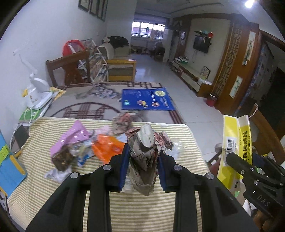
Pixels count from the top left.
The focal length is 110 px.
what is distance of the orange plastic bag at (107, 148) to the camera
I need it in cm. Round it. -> 24 cm
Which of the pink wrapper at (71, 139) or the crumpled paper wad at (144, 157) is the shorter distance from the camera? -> the crumpled paper wad
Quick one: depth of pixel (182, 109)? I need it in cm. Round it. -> 186 cm
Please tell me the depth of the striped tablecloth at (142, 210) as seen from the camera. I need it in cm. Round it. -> 21 cm
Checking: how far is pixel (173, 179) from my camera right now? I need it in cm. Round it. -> 7 cm
